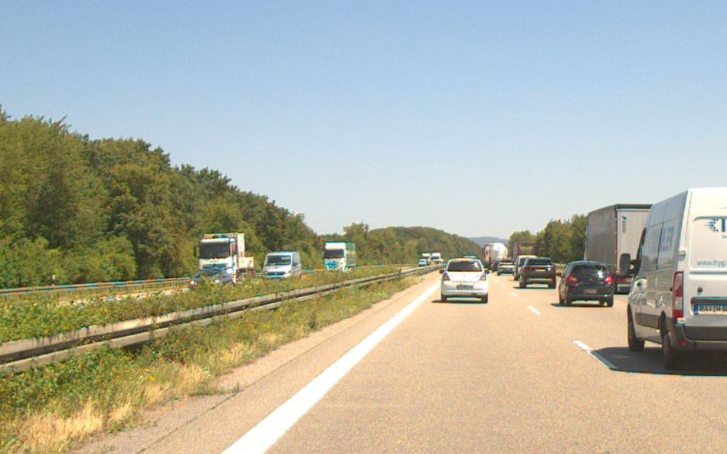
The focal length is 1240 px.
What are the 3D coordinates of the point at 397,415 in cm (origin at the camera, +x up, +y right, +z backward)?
(-174, 34, -1198)

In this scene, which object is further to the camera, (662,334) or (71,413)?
(662,334)

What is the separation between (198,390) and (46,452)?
4.63 meters

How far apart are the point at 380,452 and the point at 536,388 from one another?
15.8 ft

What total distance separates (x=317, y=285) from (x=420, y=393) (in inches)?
825

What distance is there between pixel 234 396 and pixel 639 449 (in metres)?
5.48

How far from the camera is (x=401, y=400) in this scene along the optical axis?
13.1 metres

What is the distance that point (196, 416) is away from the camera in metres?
11.9

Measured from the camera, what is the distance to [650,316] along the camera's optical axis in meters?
19.2

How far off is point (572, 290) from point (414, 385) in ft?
87.7

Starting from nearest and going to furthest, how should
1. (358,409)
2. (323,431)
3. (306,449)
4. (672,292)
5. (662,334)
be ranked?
(306,449) < (323,431) < (358,409) < (672,292) < (662,334)

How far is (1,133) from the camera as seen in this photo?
77.6 meters

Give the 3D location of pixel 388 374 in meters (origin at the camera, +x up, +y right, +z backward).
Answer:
(-1.79, 0.32, -15.72)

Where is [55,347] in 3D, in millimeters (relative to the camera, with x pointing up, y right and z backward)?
(-1170, -3101, -12903)

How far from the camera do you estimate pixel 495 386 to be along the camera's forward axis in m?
14.4

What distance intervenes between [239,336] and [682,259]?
754 centimetres

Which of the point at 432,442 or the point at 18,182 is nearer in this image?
the point at 432,442

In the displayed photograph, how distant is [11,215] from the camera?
7646cm

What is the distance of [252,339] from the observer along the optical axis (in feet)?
67.2

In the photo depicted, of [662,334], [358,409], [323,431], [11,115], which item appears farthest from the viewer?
[11,115]

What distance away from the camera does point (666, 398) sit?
13070 millimetres

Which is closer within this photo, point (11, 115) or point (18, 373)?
point (18, 373)

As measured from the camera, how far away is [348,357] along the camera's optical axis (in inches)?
724
